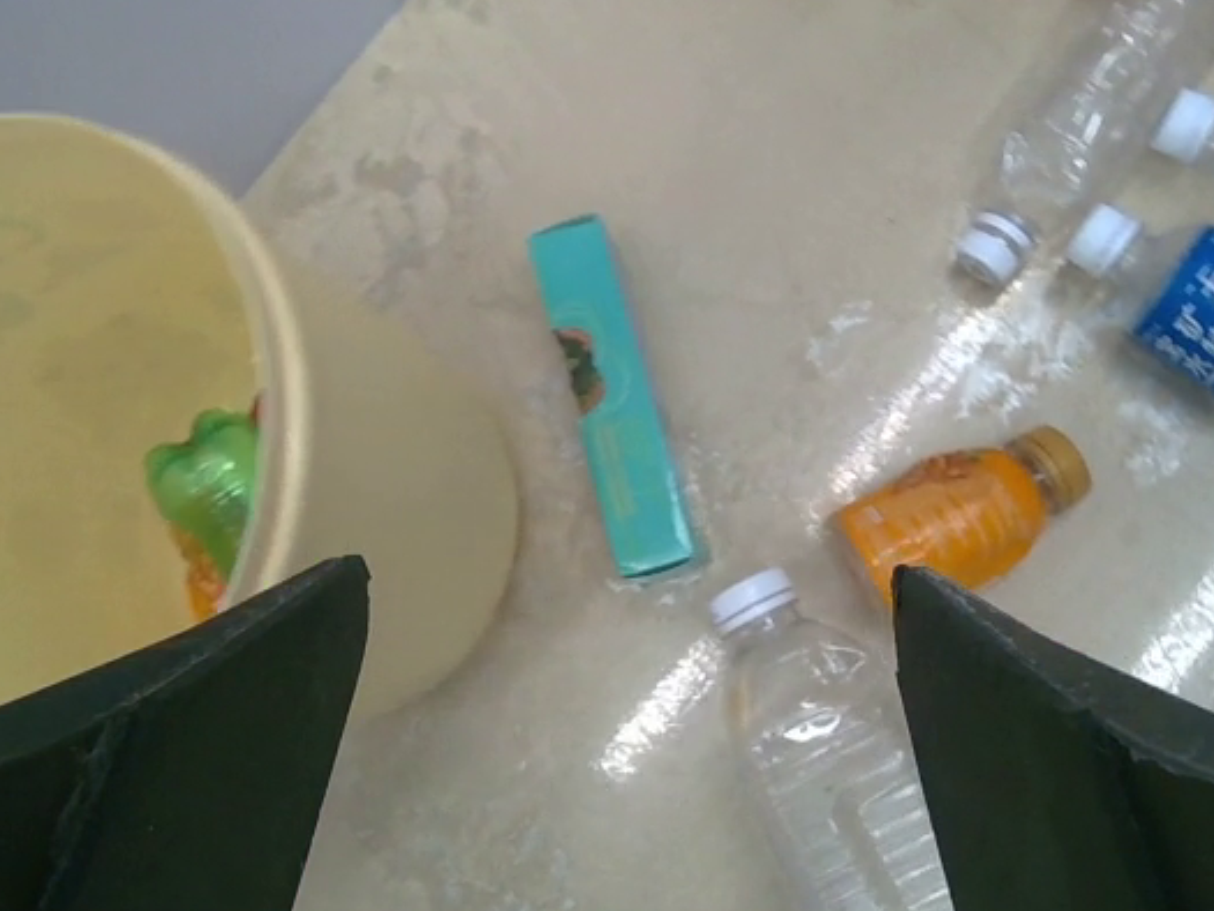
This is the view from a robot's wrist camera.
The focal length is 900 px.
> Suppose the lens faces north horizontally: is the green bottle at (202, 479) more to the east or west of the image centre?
west
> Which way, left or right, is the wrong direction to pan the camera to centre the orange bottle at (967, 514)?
left
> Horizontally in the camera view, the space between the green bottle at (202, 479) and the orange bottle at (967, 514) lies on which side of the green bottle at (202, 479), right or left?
right
